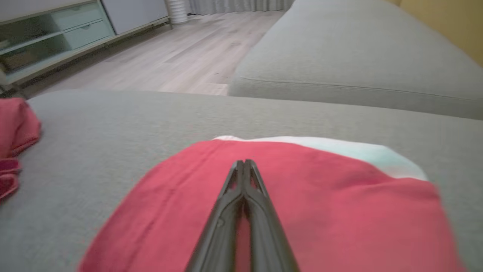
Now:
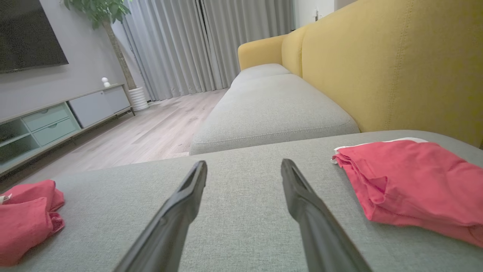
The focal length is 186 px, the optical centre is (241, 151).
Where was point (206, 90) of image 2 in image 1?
[256, 9]
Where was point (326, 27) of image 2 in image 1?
out of view
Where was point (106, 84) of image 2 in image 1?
out of view
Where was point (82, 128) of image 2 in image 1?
[116, 35]
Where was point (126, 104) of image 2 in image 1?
[164, 13]
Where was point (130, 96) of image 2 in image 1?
[169, 3]
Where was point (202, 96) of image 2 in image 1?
[249, 16]
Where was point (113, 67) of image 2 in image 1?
out of view
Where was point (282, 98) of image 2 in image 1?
[386, 30]
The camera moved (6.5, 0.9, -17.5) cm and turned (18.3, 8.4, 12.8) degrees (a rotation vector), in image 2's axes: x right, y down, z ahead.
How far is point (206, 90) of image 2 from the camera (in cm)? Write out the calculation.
Match in image 1: (256, 9)
Lens distortion: small
Corrected for the turn = (256, 9) rotated by (-18.3, -8.4, -12.8) degrees = (207, 89)
Disparity in x = 207 - 206 = 1 px, too small to triangulate
Depth ≈ 353.4 cm
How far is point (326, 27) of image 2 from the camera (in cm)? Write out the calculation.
Match in image 1: out of view, so can't triangulate
Depth ≈ 84.6 cm
